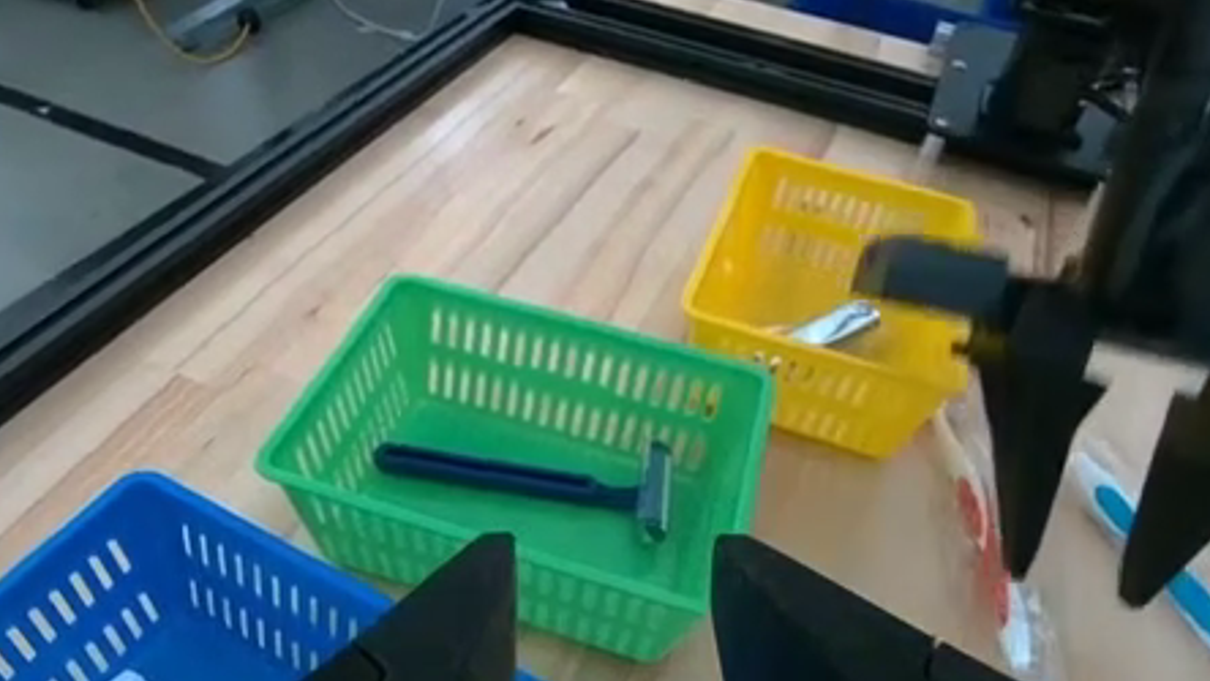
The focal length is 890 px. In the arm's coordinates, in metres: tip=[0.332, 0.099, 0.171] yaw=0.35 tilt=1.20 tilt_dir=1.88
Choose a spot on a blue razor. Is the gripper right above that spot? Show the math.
Blue razor: pixel (508, 478)
Spot straight below the gripper: below the picture
Gap right in the picture ≈ -0.009 m
Gap up in the picture ≈ 0.171 m
Picture right, in the arm's axes = (cos(yaw), sin(yaw)) = (cos(0.35), sin(0.35)) = (0.939, 0.343)
Picture up, in the arm's axes = (-sin(yaw), cos(yaw)) = (-0.343, 0.939)
Move = gap right × picture right + gap up × picture up = -0.009 × (0.939, 0.343) + 0.171 × (-0.343, 0.939) = (-0.067, 0.157) m
Goal = tip + move = (0.332, 0.099) + (-0.067, 0.157) = (0.265, 0.256) m
Length of the move = √((-0.067)² + 0.157²) = 0.171 m
Lined up (within 0.02 m)? 0.171 ≥ 0.02, so no
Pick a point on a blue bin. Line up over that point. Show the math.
Blue bin: pixel (72, 679)
Spot straight below the gripper: below the picture
Gap right in the picture ≈ -0.135 m
Gap up in the picture ≈ 0.076 m
Picture right, in the arm's axes = (cos(yaw), sin(yaw)) = (cos(0.35), sin(0.35)) = (0.939, 0.343)
Picture up, in the arm's axes = (-sin(yaw), cos(yaw)) = (-0.343, 0.939)
Move = gap right × picture right + gap up × picture up = -0.135 × (0.939, 0.343) + 0.076 × (-0.343, 0.939) = (-0.153, 0.025) m
Goal = tip + move = (0.332, 0.099) + (-0.153, 0.025) = (0.179, 0.124) m
Length of the move = √((-0.153)² + 0.025²) = 0.155 m
Lined up before the move (within 0.02 m)? 0.155 ≥ 0.02, so no
